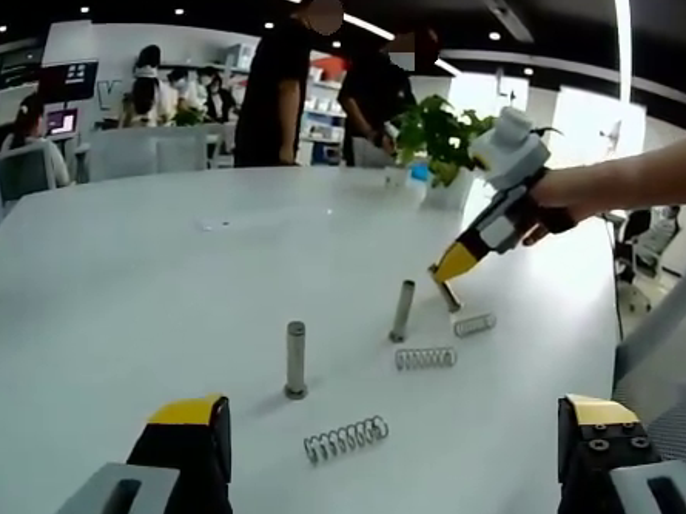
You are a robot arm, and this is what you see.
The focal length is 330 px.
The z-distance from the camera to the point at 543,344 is 297mm.
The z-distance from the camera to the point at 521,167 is 279mm.
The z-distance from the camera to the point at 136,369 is 203mm.
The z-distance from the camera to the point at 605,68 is 2577mm.
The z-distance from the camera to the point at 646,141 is 2675mm.
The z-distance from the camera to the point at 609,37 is 2114mm.
